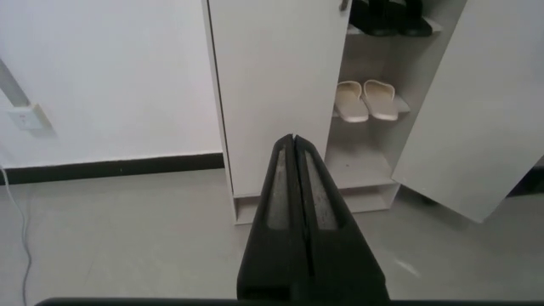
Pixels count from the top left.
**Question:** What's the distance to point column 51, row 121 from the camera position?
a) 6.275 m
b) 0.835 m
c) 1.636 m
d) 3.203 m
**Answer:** b

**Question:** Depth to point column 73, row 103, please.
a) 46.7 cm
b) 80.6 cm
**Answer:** b

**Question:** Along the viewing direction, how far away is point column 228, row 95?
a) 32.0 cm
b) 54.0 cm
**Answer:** b

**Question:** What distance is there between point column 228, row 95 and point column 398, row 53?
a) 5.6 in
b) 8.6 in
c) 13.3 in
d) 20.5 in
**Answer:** d

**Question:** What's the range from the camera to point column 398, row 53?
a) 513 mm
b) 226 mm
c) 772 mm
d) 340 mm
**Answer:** c

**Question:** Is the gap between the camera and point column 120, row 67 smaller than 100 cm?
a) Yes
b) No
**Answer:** a

